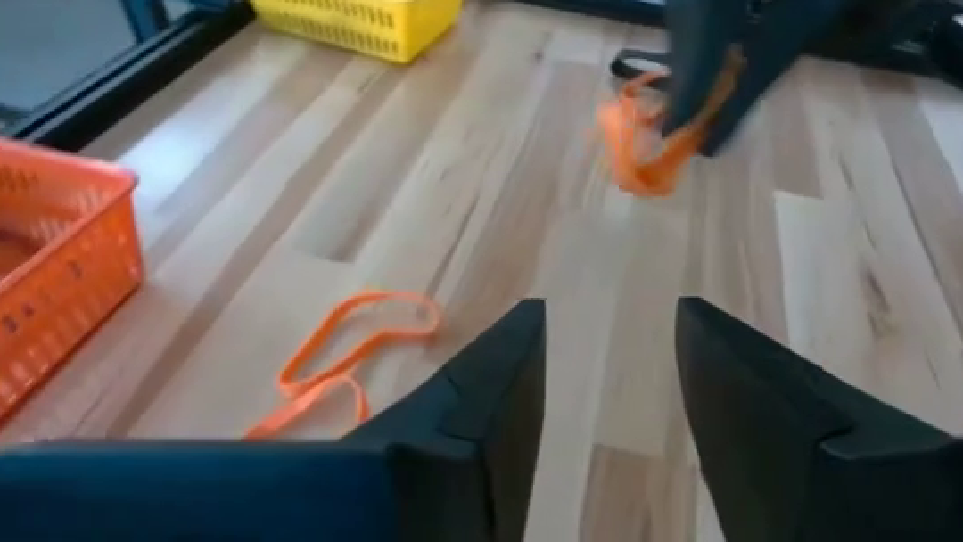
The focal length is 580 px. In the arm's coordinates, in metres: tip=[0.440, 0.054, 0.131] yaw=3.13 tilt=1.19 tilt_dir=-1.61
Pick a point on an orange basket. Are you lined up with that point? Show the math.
Orange basket: pixel (68, 271)
Where the gripper would land if lowered straight down: below the picture
Offset right in the picture ~ -0.199 m
Offset up in the picture ~ 0.085 m
Picture right, in the arm's axes = (cos(yaw), sin(yaw)) = (cos(3.13), sin(3.13)) = (-1.000, 0.012)
Picture up, in the arm's axes = (-sin(yaw), cos(yaw)) = (-0.012, -1.000)
Move = offset right * picture right + offset up * picture up = -0.199 * (-1.000, 0.012) + 0.085 * (-0.012, -1.000) = (0.198, -0.087) m
Target = tip + move = (0.440, 0.054) + (0.198, -0.087) = (0.638, -0.033) m
Distance to move = sqrt(0.198**2 + (-0.087)**2) = 0.216 m
Lined up (within 0.02 m)? 0.216 >= 0.02, so no
